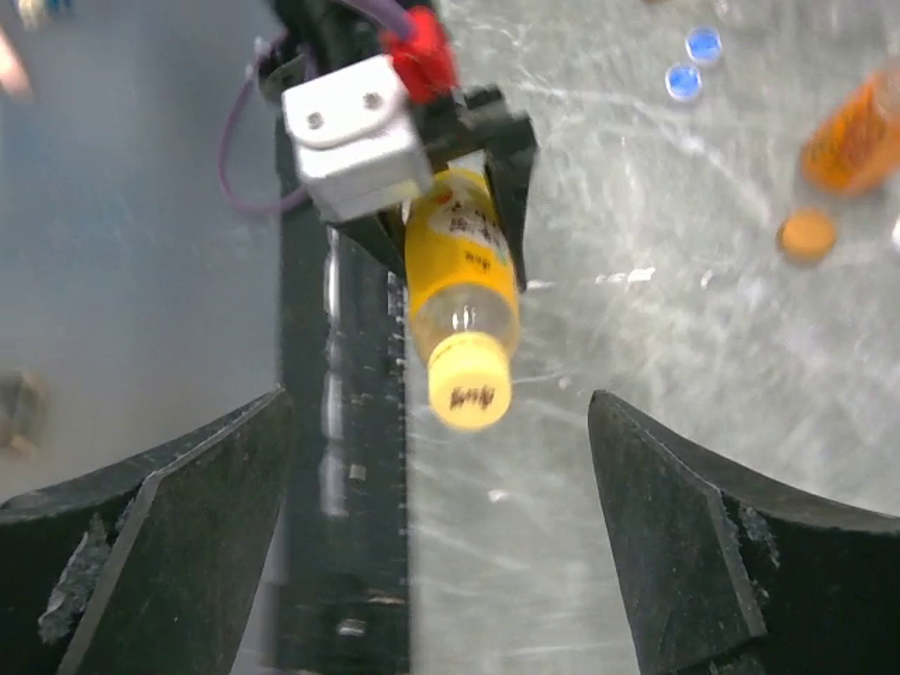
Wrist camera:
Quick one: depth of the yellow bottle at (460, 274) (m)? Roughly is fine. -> 0.24
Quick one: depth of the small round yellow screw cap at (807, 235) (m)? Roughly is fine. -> 0.43
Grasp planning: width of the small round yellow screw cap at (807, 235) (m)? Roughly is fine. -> 0.04
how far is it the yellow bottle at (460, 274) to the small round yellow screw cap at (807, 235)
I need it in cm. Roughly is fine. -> 34
